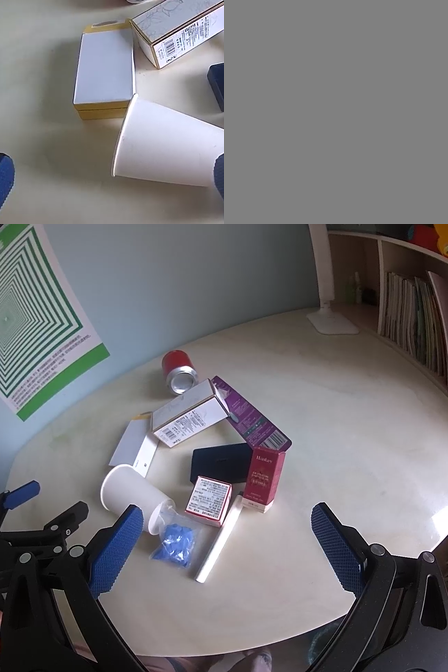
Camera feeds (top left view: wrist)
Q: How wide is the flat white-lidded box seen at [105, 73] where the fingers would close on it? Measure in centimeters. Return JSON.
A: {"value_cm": 6}
